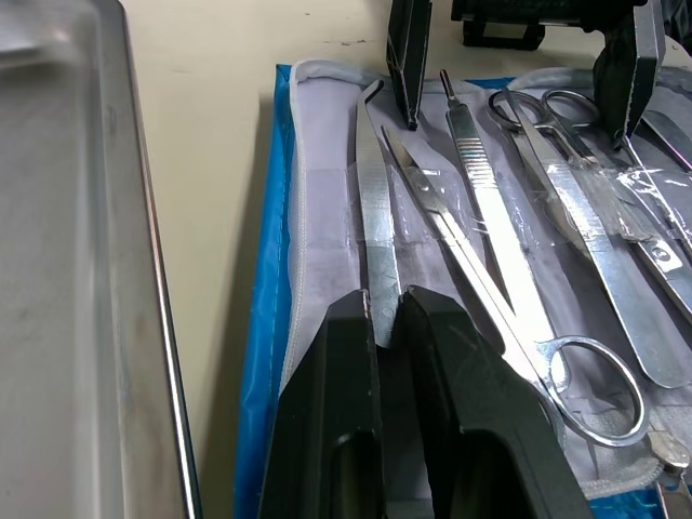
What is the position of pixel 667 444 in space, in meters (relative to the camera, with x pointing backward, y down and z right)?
(-0.088, 0.039, 0.066)

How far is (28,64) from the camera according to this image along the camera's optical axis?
0.19m

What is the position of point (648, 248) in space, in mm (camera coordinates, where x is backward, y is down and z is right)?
(-117, -3, 82)

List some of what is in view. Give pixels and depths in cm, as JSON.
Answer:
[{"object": "tweezers", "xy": [372, 207], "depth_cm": 12.7}]

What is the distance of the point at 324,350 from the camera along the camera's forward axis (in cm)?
7.2

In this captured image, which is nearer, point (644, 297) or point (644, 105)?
point (644, 297)

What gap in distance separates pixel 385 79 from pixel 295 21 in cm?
9.9

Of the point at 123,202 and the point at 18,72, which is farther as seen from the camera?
the point at 18,72

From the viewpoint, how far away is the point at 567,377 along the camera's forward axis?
0.320 feet

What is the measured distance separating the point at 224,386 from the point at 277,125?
0.303 ft

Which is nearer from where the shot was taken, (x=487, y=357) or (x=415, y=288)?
(x=487, y=357)

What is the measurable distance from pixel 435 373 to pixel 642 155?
137 millimetres

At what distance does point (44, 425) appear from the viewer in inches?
4.06

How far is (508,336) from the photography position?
0.10 meters

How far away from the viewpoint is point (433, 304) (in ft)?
0.28

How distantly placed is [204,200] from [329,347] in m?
0.10

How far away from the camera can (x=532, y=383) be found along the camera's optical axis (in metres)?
0.09

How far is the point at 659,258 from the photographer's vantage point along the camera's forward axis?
11.4cm
